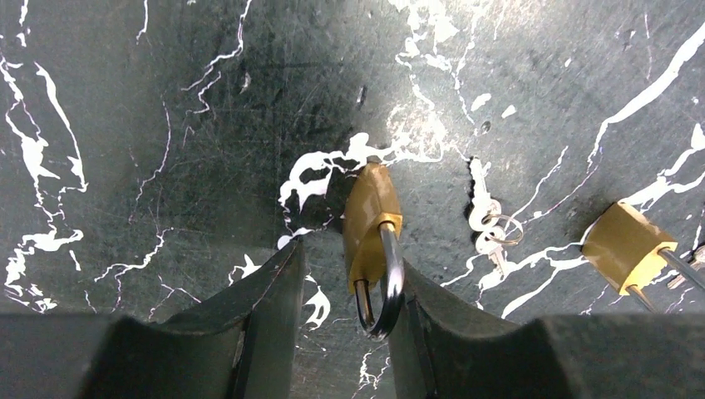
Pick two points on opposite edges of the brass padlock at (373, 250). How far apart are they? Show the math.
Actual size ~ 5.9 cm
Edges: (370, 163), (376, 337)
Size in pixels = sqrt((376 - 370)**2 + (337 - 163)**2) = 174 px
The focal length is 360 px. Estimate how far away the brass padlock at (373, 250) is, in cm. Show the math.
Depth = focal length * actual size / size in pixels = 360 * 5.9 / 174 = 12.2 cm
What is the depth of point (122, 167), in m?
0.125
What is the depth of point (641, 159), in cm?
14.1
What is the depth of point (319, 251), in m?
0.156
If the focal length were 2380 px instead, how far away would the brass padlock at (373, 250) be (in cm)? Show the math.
Depth = focal length * actual size / size in pixels = 2380 * 5.9 / 174 = 80.7 cm
